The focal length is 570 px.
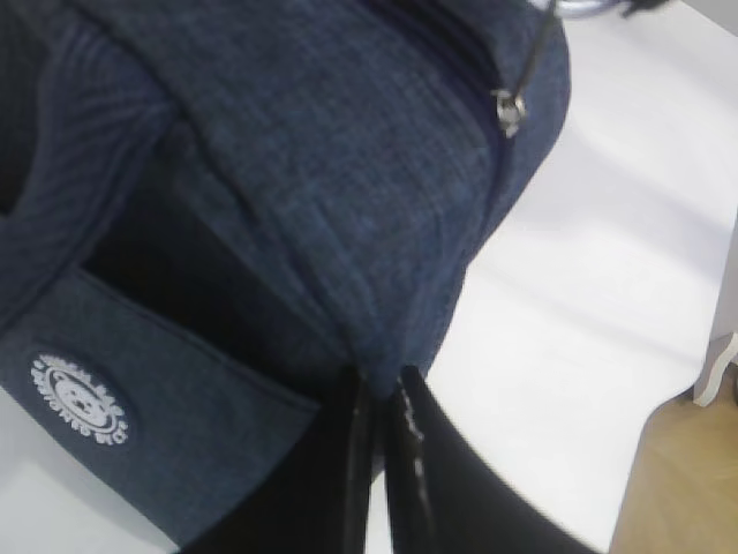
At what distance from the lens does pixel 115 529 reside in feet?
0.633

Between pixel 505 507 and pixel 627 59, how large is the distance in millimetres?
476

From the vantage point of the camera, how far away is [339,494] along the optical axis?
0.080 metres

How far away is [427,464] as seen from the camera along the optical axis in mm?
86

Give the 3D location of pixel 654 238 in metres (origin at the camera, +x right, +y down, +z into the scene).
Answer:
(0.180, -0.013, 0.360)

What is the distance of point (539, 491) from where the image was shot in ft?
0.827

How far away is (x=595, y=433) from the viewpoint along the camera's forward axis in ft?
0.910

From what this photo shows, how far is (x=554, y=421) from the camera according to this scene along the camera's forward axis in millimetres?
271

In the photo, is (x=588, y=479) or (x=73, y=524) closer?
(x=73, y=524)

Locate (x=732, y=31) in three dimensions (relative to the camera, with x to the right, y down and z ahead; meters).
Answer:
(0.350, -0.218, 0.549)

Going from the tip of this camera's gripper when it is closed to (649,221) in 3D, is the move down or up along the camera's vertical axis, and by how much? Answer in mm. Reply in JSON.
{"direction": "up", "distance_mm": 56}

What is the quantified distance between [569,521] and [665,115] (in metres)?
0.322

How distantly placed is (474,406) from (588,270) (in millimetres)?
121

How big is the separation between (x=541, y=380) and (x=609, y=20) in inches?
14.07

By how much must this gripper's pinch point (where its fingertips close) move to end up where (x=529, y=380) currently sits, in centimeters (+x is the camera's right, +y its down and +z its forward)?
(7.6, 2.8, 15.7)

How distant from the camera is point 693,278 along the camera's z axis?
35.2 centimetres

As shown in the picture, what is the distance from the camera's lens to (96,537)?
7.48 inches

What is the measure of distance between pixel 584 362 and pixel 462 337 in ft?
0.222

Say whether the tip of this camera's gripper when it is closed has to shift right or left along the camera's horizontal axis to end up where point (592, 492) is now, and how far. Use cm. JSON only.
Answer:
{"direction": "right", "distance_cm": 10.0}

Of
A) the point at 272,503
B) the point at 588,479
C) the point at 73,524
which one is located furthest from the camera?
the point at 588,479

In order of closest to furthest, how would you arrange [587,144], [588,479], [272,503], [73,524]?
[272,503]
[73,524]
[588,479]
[587,144]

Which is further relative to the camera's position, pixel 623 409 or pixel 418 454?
pixel 623 409

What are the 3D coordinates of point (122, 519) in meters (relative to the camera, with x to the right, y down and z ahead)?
(-0.084, 0.089, 0.195)

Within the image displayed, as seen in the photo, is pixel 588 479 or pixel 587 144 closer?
pixel 588 479

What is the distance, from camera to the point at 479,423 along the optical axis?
10.08 inches

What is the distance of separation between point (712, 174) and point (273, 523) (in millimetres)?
441

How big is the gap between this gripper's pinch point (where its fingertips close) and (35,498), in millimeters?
141
